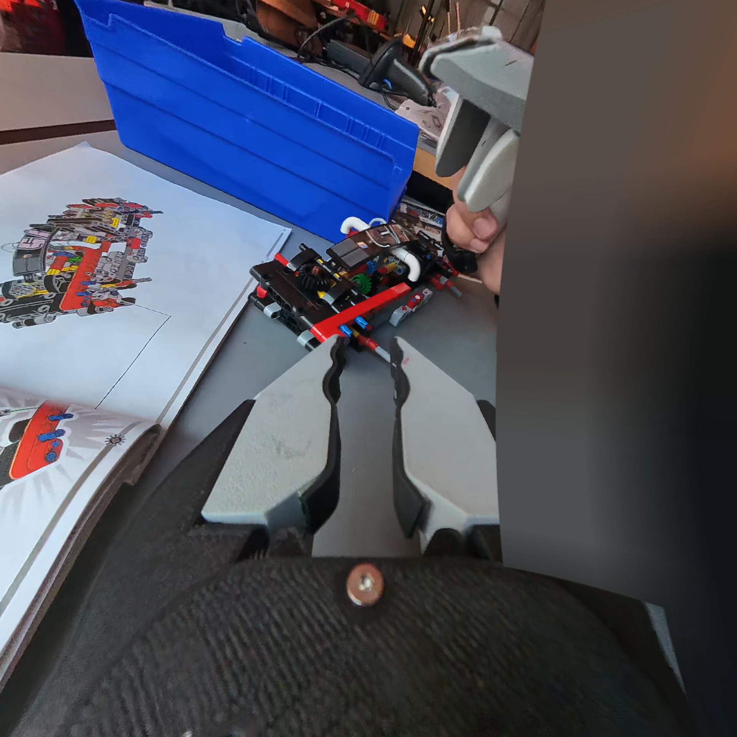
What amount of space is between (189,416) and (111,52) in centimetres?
32.8

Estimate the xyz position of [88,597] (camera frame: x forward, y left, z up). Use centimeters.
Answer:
(11.3, 10.2, -8.4)

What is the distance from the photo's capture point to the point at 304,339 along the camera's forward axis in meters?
0.209

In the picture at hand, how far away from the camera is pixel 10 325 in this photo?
0.161m

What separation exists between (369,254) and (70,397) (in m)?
0.187

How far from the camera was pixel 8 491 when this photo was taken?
101mm

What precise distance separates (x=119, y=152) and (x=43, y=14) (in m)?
2.504

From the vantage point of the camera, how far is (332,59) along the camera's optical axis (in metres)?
0.777

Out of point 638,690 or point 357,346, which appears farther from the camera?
point 357,346

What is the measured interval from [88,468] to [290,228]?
0.925ft

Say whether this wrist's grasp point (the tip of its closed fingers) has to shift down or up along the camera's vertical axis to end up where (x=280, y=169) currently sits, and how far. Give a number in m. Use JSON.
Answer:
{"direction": "up", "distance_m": 0.176}

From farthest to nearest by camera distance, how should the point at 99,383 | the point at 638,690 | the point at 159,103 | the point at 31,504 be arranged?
the point at 159,103
the point at 99,383
the point at 31,504
the point at 638,690

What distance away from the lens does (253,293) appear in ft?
0.719

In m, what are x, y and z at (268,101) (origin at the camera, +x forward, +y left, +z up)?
(0.257, 0.083, 0.222)

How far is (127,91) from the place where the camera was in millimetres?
278

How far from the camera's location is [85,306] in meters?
0.183

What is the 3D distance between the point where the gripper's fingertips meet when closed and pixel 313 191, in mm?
226

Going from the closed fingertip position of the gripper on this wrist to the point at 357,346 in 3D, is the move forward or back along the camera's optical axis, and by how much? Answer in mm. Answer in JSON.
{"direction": "forward", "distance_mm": 89}

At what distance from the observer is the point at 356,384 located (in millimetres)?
223

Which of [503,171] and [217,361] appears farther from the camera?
[217,361]

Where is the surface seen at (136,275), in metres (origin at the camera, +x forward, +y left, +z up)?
(0.212, 0.159, 0.064)

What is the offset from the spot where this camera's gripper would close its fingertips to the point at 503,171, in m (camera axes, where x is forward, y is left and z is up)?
(0.008, -0.070, 0.087)

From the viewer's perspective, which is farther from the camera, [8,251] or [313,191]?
[313,191]

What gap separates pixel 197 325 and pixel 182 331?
1.0 centimetres

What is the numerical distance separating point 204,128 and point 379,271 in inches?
8.69

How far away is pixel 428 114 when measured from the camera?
551mm

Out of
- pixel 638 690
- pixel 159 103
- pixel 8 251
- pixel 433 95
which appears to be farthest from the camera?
pixel 433 95
